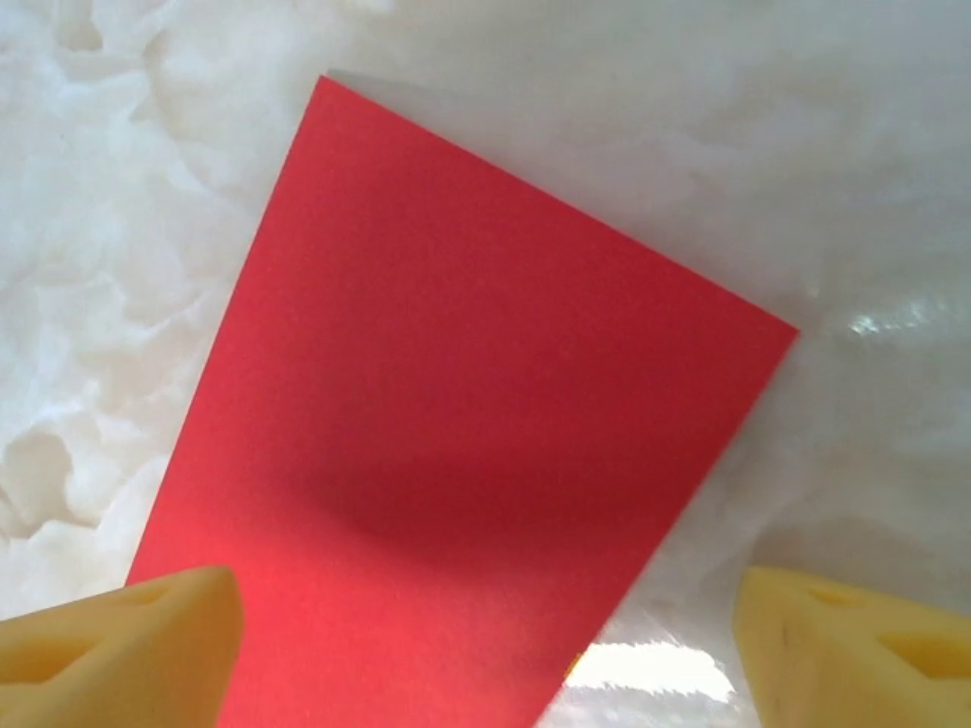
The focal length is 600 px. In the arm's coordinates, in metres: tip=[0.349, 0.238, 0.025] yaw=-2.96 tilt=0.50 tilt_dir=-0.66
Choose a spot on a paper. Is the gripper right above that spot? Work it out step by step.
Paper: pixel (455, 425)
Spot straight below the gripper: (517, 560)
Gap right in the picture ≈ -0.011 m
Gap up in the picture ≈ 0.024 m
Picture right, in the arm's axes = (cos(yaw), sin(yaw)) = (cos(-2.96), sin(-2.96)) = (-0.984, -0.181)
Picture up, in the arm's axes = (-sin(yaw), cos(yaw)) = (0.181, -0.984)
Move = gap right · picture right + gap up · picture up = -0.011 · (-0.984, -0.181) + 0.024 · (0.181, -0.984) = (0.015, -0.022) m
New position = tip + move = (0.349, 0.238) + (0.015, -0.022) = (0.364, 0.216) m
Distance to move = √(0.015² + (-0.022)²) = 0.027 m
Lined up (within 0.02 m)? 0.027 ≥ 0.02, so no
